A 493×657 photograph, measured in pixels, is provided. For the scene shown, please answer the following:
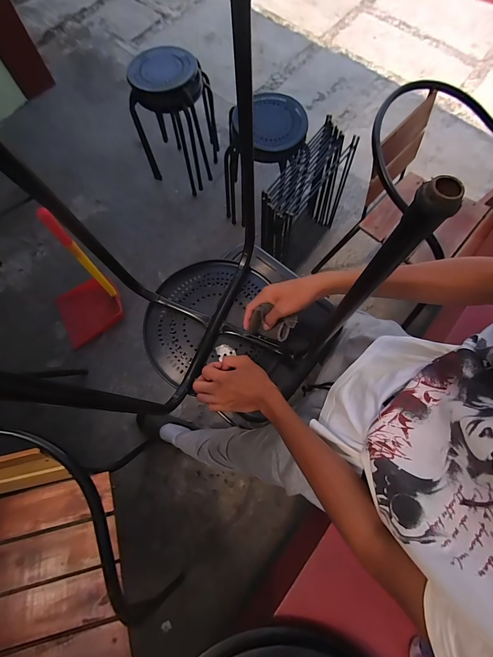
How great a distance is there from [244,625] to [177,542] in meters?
0.32

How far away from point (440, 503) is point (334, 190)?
1.54 m

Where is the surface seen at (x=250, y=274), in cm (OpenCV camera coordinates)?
(0.9, -11.6, 62.2)

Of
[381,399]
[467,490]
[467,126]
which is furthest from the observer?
[467,126]

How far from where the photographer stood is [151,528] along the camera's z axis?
1.06m

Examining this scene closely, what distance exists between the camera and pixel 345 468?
1.271 feet

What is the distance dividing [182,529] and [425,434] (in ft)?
3.51

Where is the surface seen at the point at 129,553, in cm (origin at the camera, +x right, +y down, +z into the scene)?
(-39.0, 75.0, 97.3)

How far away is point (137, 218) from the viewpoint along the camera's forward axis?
60.05 inches

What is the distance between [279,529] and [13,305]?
1533 millimetres

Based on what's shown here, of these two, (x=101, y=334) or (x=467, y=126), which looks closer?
(x=101, y=334)

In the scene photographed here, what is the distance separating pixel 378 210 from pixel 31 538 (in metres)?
1.48

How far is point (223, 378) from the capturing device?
510 millimetres

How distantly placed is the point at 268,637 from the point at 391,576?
1.067ft

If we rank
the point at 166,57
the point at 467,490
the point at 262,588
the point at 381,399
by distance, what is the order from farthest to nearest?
1. the point at 166,57
2. the point at 262,588
3. the point at 381,399
4. the point at 467,490

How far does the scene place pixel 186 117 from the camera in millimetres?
1229

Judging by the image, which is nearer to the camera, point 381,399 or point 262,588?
point 381,399

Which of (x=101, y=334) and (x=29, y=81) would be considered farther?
(x=29, y=81)

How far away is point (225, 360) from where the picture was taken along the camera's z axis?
54.2 cm

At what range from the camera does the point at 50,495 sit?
0.81 m

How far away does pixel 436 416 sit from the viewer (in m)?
0.34

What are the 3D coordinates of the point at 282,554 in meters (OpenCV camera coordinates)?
(0.133, 0.837, 1.080)

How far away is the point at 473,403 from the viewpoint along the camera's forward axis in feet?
1.03
